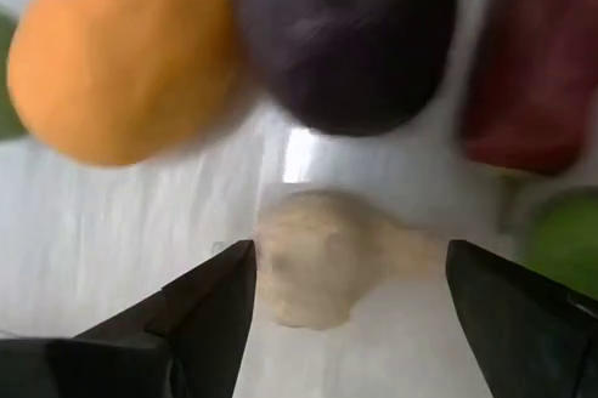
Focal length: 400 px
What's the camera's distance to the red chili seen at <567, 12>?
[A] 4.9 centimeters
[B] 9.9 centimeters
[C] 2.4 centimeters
[B] 9.9 centimeters

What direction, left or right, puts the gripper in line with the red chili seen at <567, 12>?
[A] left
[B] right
[B] right

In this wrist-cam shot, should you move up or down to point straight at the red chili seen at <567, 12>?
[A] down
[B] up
[B] up

